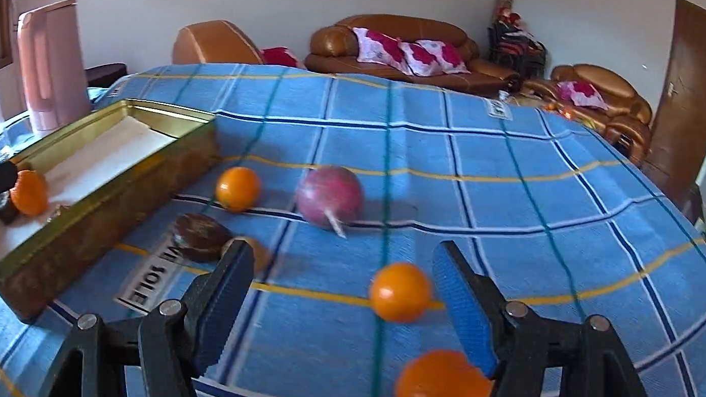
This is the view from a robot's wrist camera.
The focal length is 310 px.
1. What does the purple round fruit at (330, 202) measure across?
2.0 inches
2. Distance from the bench at (541, 169) to the purple round fruit at (330, 202)?
10.1 inches
3. the depth at the bench at (541, 169)?
12.1 inches
4. What distance separates the purple round fruit at (330, 202) from the camera?
8.6 inches
